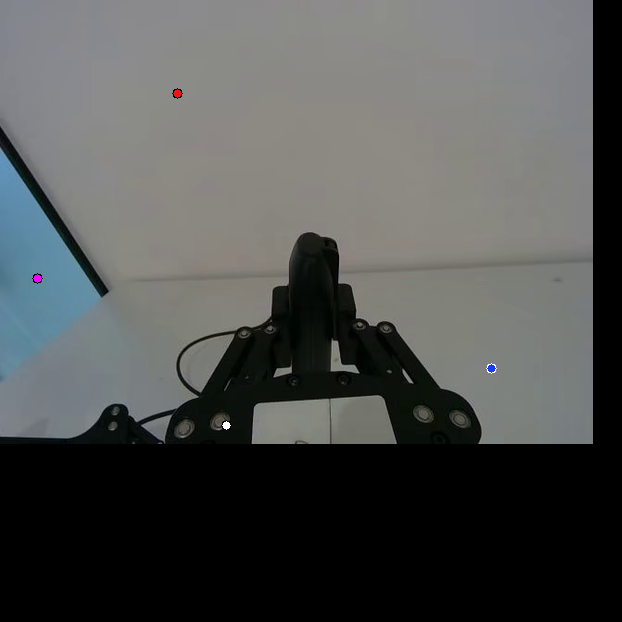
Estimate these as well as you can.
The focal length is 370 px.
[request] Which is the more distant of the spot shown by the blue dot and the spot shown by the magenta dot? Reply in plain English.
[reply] Of the spot shown by the blue dot and the spot shown by the magenta dot, the more remote from the camera is the spot shown by the magenta dot.
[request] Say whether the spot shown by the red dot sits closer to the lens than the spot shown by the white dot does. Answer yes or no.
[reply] No
